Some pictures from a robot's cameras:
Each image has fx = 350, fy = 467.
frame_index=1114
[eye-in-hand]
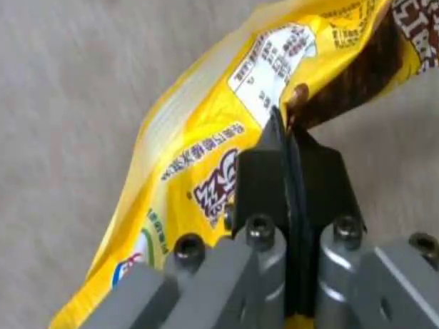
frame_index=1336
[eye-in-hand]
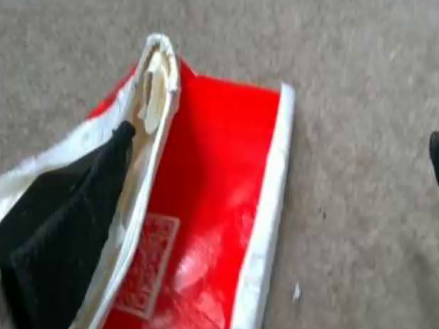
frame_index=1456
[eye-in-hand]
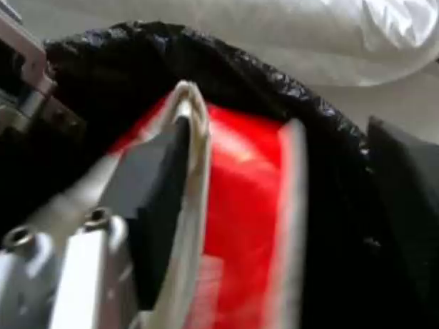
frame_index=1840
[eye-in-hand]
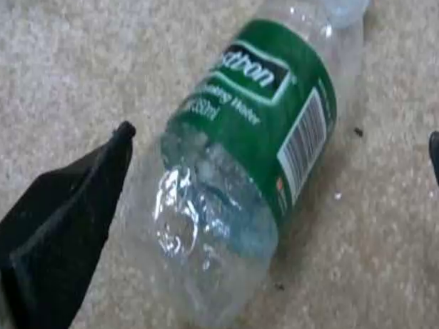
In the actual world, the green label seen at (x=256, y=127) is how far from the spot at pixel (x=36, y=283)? 8.1 cm.
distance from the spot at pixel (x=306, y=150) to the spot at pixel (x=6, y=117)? 18.7 cm.
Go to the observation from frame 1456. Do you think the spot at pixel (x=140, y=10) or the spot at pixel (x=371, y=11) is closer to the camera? The spot at pixel (x=140, y=10).
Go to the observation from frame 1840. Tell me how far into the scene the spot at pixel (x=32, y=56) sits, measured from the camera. 24.5 cm.
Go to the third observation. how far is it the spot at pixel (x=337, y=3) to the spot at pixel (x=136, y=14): 28.7 cm.
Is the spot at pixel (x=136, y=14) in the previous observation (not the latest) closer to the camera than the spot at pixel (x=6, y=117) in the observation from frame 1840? No.
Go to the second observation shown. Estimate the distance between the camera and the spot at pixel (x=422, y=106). 17.7 cm.
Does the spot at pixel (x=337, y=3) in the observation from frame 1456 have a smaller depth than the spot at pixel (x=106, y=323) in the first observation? No.
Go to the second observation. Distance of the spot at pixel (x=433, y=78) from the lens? 18.6 cm.
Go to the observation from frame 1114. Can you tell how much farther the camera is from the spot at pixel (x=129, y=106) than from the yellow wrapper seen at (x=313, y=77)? 11.1 cm.
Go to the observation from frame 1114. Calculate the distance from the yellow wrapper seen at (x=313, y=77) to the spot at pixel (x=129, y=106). 14.5 cm.
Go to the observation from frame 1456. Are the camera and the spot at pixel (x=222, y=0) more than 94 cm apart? No.
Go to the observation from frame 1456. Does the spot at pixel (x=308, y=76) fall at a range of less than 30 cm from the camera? No.
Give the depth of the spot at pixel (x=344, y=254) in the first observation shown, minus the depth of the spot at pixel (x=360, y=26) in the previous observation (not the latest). -42.2 cm.
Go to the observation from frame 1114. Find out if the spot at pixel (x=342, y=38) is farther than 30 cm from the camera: No.
